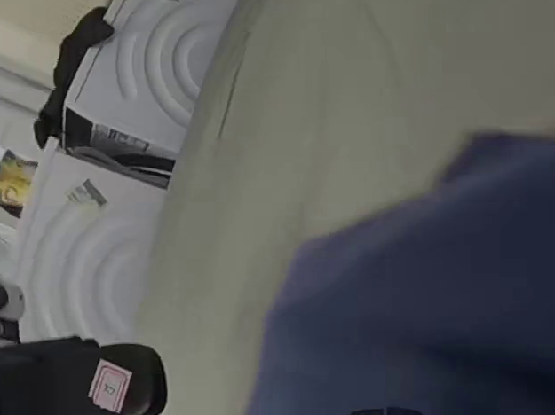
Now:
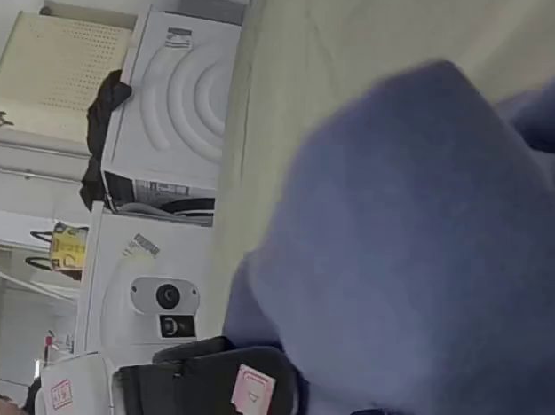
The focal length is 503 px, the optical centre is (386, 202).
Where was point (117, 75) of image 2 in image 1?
[101, 13]
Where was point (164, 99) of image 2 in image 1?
[143, 48]
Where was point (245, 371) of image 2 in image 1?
moved
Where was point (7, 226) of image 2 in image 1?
out of view
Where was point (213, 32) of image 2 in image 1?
out of view
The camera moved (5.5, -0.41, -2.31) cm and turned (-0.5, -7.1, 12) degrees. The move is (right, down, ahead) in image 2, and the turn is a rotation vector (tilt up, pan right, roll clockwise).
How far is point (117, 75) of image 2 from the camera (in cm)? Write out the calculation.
Match in image 1: (101, 13)
Lens distortion: too large to triangulate
Depth ≈ 130.7 cm
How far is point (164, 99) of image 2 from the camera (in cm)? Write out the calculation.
Match in image 1: (143, 48)
Lens distortion: too large to triangulate
Depth ≈ 132.0 cm
